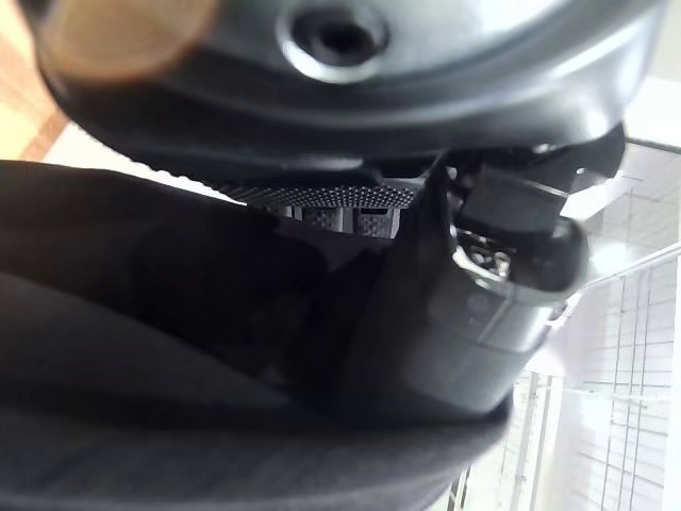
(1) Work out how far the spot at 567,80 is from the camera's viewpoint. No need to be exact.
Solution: Around 5 cm.
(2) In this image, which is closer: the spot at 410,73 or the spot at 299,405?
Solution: The spot at 410,73.
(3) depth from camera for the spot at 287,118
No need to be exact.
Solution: Around 5 cm.
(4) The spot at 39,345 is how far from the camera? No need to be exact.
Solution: Around 7 cm.
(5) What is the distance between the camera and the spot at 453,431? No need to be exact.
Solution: Around 7 cm.
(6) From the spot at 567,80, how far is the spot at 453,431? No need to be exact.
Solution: Around 7 cm.
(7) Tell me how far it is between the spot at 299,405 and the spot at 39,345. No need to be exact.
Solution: Around 5 cm.
